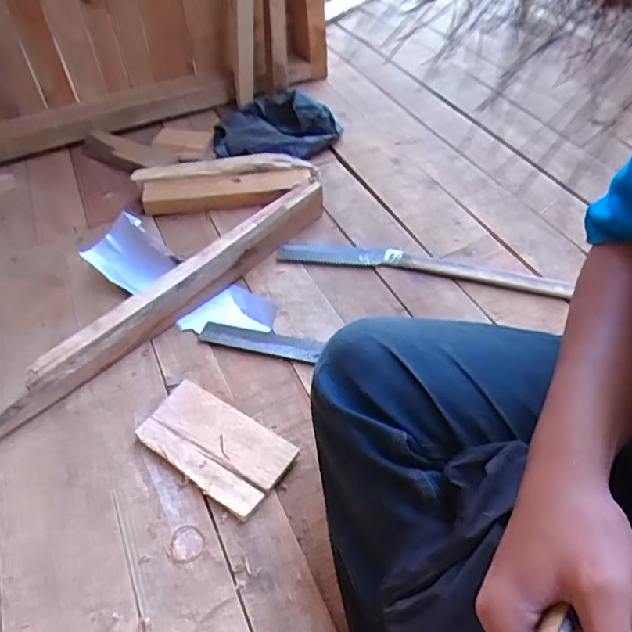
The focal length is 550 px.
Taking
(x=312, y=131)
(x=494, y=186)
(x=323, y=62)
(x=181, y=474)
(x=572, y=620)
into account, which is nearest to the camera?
(x=572, y=620)

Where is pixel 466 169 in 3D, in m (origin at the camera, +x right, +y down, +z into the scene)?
(0.274, -0.266, 1.005)

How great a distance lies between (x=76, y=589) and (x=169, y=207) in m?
0.647

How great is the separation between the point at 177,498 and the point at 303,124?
0.760m

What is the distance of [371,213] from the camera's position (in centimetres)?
95.5

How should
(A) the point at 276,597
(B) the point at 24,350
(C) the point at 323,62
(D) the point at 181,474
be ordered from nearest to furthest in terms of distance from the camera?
(A) the point at 276,597 < (D) the point at 181,474 < (B) the point at 24,350 < (C) the point at 323,62

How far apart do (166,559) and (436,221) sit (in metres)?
0.633

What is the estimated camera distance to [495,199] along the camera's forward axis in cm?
95.0

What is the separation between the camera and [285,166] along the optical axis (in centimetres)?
99.5

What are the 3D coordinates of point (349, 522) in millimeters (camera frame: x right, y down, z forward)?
(28, 176, 471)

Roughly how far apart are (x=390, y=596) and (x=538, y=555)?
15.8 centimetres

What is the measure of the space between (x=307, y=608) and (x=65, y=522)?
287mm

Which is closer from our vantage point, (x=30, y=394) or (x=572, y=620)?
(x=572, y=620)

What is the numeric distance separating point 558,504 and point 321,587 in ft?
1.108

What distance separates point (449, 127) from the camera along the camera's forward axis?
44.90 inches

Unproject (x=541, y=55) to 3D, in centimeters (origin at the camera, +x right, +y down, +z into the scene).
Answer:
(56.5, -65.1, 138.5)

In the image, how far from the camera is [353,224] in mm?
928

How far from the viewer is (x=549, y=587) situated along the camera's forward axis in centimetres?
25.6

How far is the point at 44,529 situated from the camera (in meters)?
0.606

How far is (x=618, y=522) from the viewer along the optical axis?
0.857 feet

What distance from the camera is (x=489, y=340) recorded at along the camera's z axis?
48.9cm

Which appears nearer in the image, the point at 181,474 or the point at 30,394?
the point at 181,474
